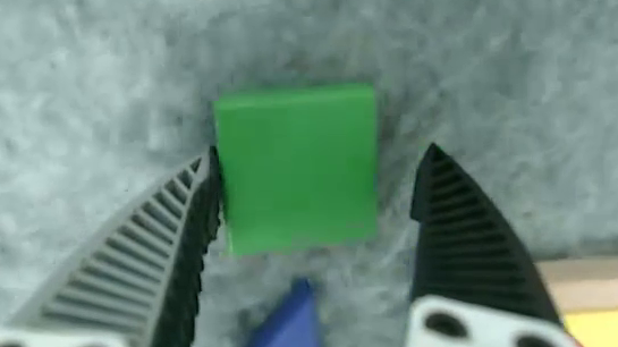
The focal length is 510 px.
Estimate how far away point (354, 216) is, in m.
0.115
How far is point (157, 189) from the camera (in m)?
0.105
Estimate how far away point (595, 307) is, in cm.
13.1
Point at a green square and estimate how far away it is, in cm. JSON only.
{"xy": [297, 169], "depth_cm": 11.0}
